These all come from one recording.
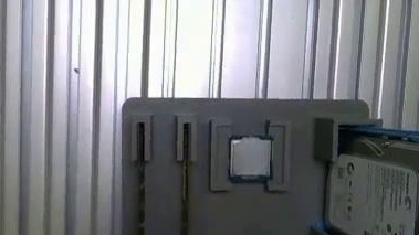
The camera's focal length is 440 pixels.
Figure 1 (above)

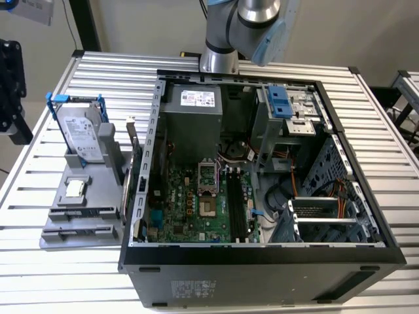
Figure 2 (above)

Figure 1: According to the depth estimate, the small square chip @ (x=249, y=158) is thirty-five centimetres from the camera.
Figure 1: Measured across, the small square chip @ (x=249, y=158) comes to three centimetres.
